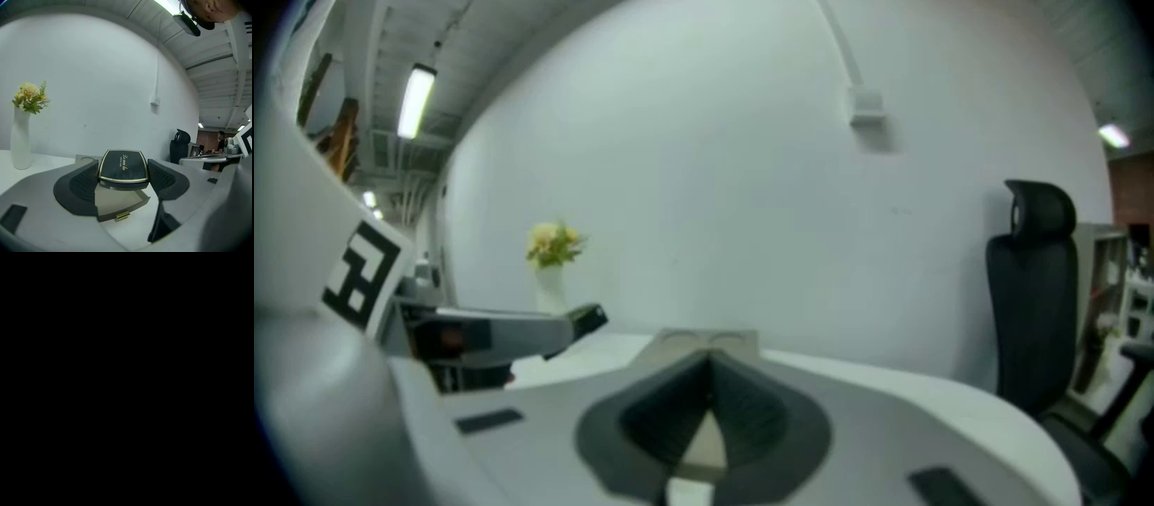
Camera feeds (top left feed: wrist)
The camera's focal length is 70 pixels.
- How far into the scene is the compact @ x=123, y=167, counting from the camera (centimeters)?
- That's 9.5 centimeters.
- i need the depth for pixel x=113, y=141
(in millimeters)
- Around 522 millimeters.
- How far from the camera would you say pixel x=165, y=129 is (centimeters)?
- I'd estimate 80.0 centimeters.
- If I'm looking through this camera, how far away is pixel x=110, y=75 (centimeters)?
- It's roughly 48.4 centimeters from the lens.
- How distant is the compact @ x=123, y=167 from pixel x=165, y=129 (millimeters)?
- My estimate is 842 millimeters.
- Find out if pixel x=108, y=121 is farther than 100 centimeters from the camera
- nope
